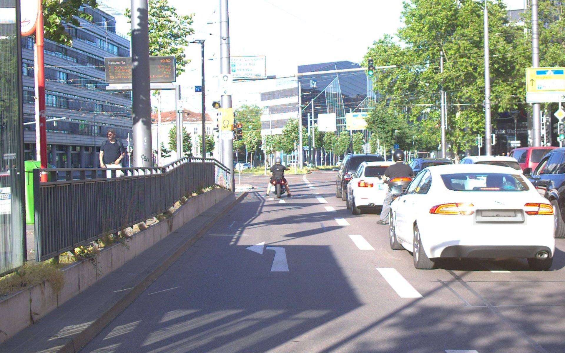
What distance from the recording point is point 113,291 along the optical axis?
1069cm

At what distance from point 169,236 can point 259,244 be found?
5.48 ft

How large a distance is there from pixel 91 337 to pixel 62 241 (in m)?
2.03

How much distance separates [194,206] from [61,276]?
12709 millimetres

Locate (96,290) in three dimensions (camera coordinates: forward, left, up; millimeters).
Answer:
(10827, 1980, -1255)

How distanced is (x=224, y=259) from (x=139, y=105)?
13.7 ft

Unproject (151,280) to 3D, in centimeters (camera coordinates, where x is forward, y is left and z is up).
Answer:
(1185, 152, -125)

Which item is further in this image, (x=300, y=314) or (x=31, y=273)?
(x=300, y=314)

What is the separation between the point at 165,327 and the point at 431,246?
17.2ft

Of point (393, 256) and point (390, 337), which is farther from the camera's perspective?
point (393, 256)

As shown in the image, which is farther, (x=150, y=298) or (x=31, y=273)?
(x=150, y=298)

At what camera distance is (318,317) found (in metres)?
9.69

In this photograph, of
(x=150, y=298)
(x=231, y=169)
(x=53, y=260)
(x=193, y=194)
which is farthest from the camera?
(x=231, y=169)

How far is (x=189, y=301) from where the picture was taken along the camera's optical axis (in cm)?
1091

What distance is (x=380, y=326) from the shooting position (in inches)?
368

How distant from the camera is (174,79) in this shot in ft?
78.7

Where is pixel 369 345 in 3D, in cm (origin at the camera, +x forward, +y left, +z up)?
(836, -73, -142)

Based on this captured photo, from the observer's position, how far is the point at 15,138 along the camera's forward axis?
8.89 metres

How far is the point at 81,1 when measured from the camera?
47.9 feet

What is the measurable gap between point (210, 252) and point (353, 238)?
3939 mm

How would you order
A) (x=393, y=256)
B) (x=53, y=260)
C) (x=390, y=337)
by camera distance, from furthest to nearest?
(x=393, y=256) → (x=53, y=260) → (x=390, y=337)

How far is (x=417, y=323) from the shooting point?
951 centimetres

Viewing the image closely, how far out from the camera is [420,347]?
8.27m
